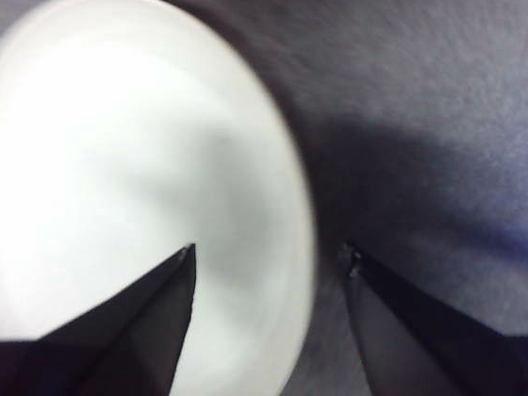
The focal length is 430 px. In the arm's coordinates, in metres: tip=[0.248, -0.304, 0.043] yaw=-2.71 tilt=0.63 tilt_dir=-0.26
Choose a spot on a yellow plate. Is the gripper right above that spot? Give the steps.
Yellow plate: pixel (131, 152)
Where the gripper would land: (307, 244)
Error right in the image ≈ -0.085 m
Error up in the image ≈ 0.037 m
Image right, in the arm's axes = (cos(yaw), sin(yaw)) = (cos(-2.71), sin(-2.71)) = (-0.908, -0.418)
Image up, in the arm's axes = (-sin(yaw), cos(yaw)) = (0.418, -0.908)
Move = error right × image right + error up × image up = -0.085 × (-0.908, -0.418) + 0.037 × (0.418, -0.908) = (0.093, 0.002) m
New position = tip + move = (0.248, -0.304) + (0.093, 0.002) = (0.341, -0.302) m
Distance to move = √(0.093² + 0.002²) = 0.093 m
Lined up (within 0.02 m)? 0.093 ≥ 0.02, so no
